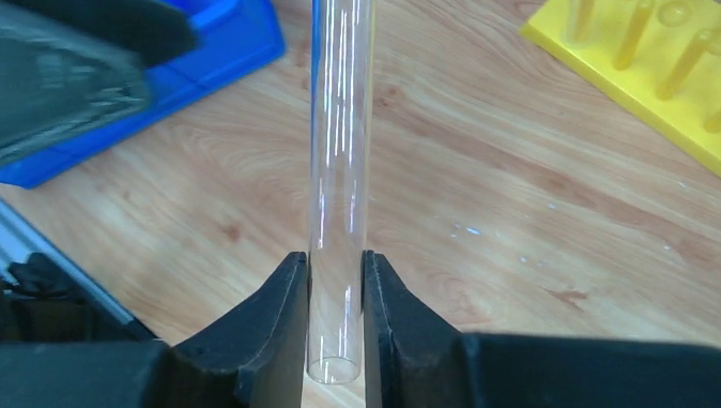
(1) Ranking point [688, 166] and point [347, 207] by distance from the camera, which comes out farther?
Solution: Point [688, 166].
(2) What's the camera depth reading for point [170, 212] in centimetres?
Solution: 41 centimeters.
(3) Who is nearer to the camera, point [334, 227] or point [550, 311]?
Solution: Point [334, 227].
